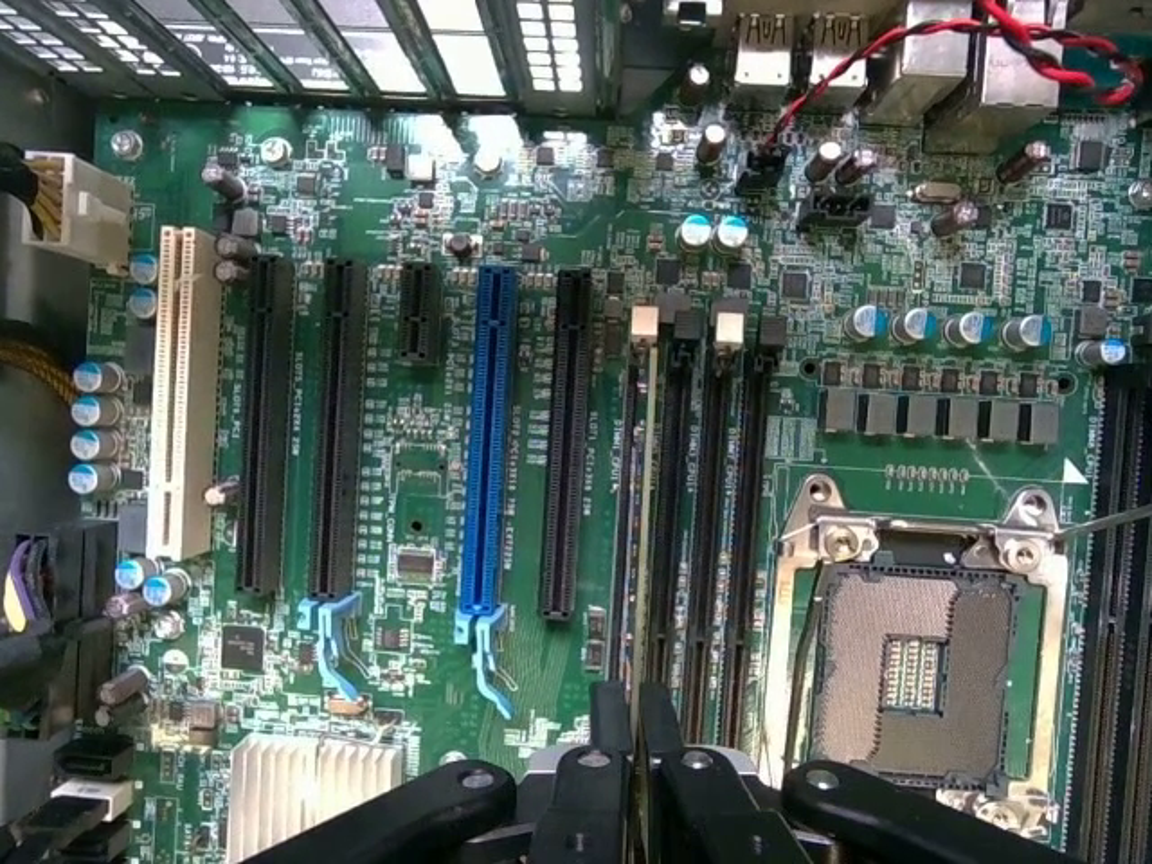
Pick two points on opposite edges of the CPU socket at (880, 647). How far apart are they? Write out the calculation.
Physical span ~ 7.8 cm
Edge pixels: (767, 640), (1063, 660)
Apparent span = sqrt((1063 - 767)**2 + (660 - 640)**2) = 297 px
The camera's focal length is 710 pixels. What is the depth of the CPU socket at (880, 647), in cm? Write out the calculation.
Distance from the camera = focal length * physical span / apparent span = 710 * 7.8 / 297 = 18.6 cm
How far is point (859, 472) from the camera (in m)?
0.187
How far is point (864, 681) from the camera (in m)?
0.188
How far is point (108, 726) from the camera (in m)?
0.195
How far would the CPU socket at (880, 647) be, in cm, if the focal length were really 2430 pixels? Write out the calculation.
Distance from the camera = focal length * physical span / apparent span = 2430 * 7.8 / 297 = 63.8 cm
